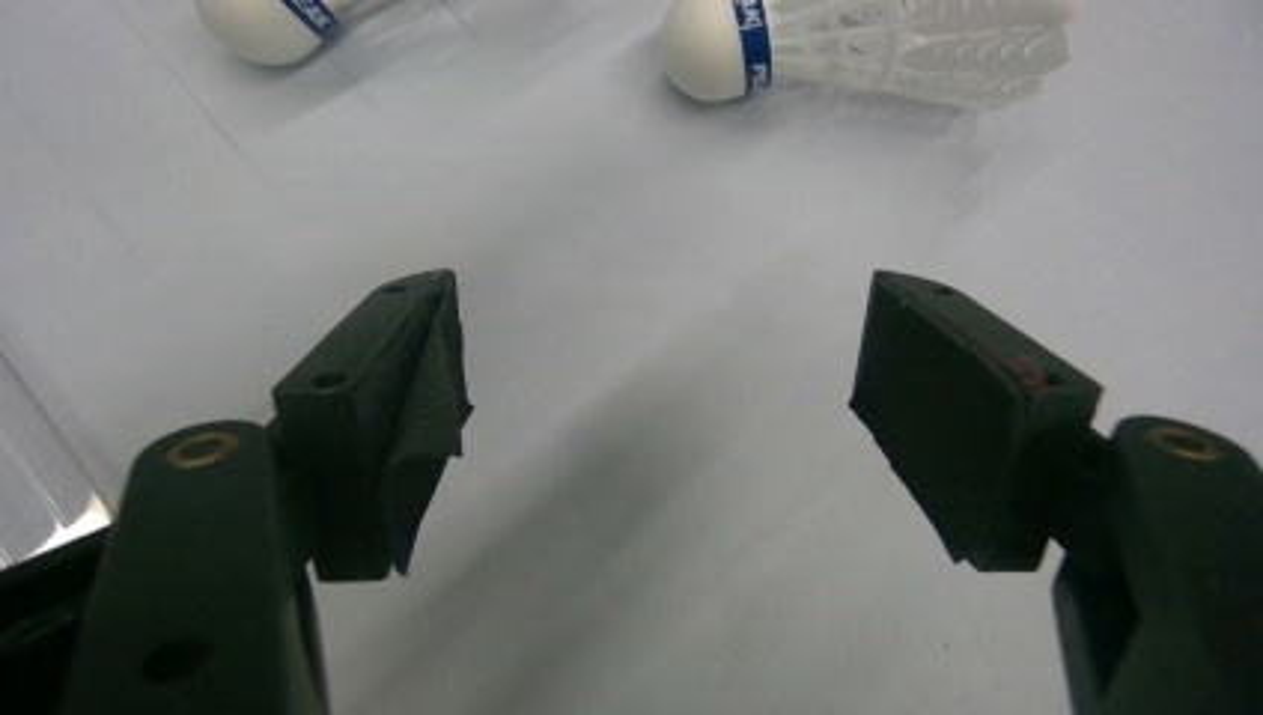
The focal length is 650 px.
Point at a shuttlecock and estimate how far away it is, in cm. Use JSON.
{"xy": [963, 52], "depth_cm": 13.3}
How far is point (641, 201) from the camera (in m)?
0.154
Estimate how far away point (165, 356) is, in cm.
13.4
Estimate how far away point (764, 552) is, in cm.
13.6
